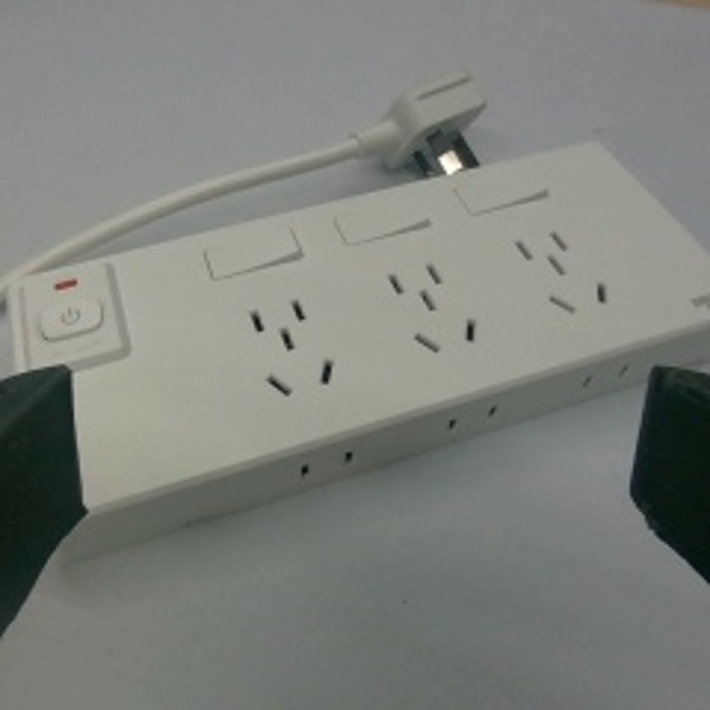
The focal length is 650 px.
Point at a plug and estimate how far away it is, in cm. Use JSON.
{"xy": [433, 110], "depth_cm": 23.3}
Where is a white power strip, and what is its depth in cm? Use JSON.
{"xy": [294, 347], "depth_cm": 18.3}
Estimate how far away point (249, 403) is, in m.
0.172
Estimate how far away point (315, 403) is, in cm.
17.2
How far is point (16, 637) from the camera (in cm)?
16.1
